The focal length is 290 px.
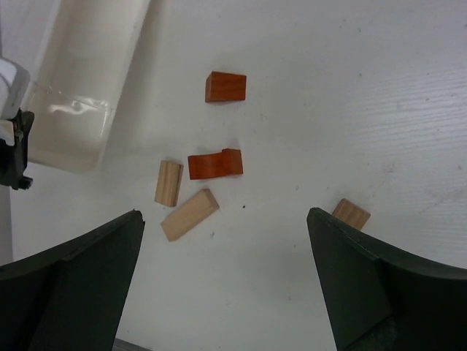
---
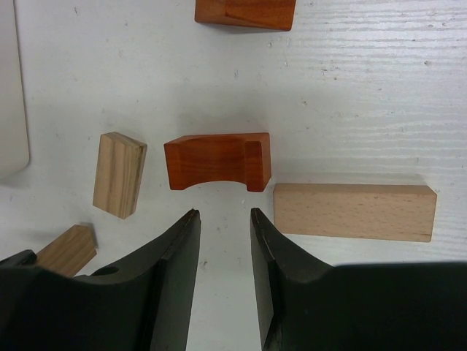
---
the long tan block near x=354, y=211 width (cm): 3.2
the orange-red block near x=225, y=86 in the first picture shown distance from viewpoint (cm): 33.7
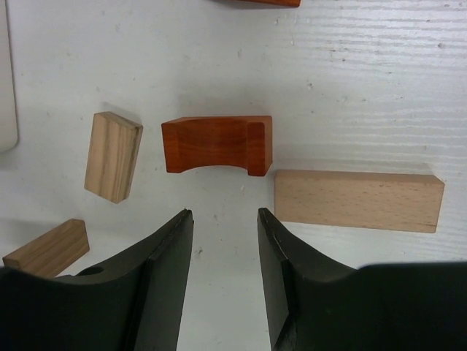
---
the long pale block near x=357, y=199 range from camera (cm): 16.3
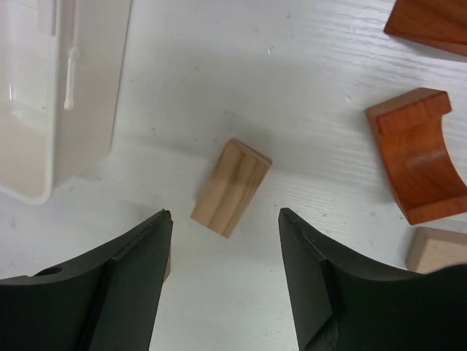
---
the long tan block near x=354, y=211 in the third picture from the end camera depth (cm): 16.9
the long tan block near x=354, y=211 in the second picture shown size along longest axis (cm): 9.0
